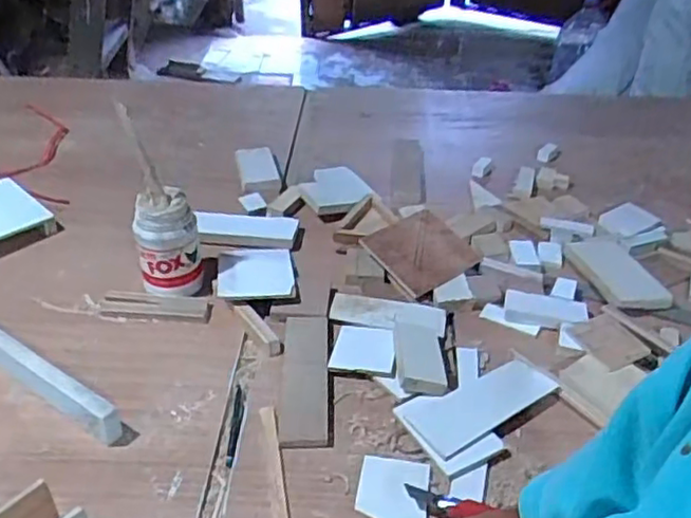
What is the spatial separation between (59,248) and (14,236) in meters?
0.073

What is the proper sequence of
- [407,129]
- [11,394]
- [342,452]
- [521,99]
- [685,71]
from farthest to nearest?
[685,71] > [521,99] > [407,129] > [11,394] > [342,452]

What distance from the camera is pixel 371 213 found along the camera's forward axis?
1018 millimetres

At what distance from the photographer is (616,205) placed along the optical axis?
1.097m

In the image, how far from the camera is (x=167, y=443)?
72.5 centimetres

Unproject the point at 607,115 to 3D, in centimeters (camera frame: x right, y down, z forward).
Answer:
(50.5, -27.6, 132.8)

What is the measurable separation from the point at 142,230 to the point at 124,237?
15.5 centimetres

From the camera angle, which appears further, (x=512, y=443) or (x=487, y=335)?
(x=487, y=335)

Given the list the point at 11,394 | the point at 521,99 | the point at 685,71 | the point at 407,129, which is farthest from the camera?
the point at 685,71

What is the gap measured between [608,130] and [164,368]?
3.074 ft

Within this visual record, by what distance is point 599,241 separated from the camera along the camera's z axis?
1.002m

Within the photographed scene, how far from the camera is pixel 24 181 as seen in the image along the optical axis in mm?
1124

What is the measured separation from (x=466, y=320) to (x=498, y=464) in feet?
0.718

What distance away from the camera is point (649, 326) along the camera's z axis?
2.824ft

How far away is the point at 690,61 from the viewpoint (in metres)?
2.366

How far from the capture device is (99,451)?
71.4 centimetres

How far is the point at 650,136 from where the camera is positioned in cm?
126.8

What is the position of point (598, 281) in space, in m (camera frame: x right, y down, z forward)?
(0.341, 0.031, 0.928)

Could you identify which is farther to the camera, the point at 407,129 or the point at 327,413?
the point at 407,129

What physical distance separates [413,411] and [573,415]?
174 millimetres

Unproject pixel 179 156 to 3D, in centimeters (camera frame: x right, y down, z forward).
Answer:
(-31.0, -19.0, 128.2)

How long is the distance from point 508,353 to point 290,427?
0.283m

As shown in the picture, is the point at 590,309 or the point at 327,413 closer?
the point at 327,413
